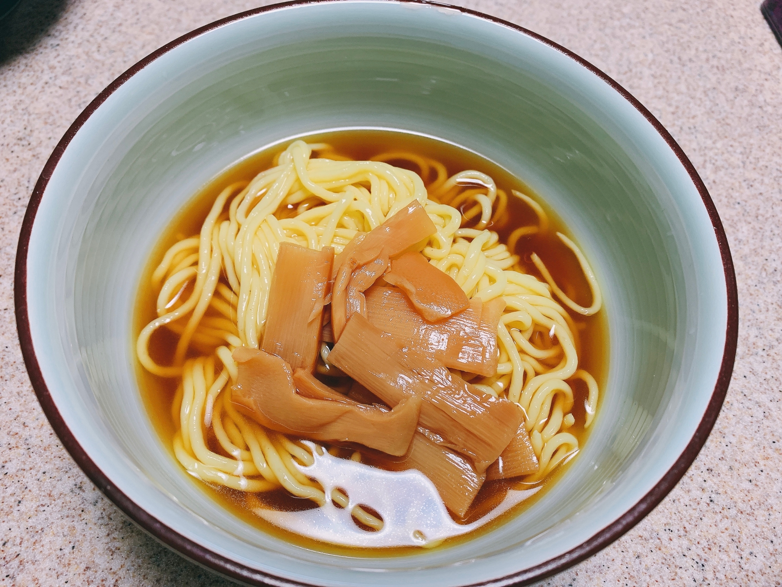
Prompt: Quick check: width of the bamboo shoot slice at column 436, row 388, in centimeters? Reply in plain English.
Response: The physical width of the bamboo shoot slice at column 436, row 388 comes out to 1.7 centimeters.

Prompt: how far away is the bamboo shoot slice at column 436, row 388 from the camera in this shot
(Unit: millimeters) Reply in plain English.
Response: The bamboo shoot slice at column 436, row 388 is at a depth of 196 millimeters.

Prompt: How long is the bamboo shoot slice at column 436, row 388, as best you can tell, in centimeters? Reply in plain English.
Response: The overall length of the bamboo shoot slice at column 436, row 388 works out to 5.3 centimeters.

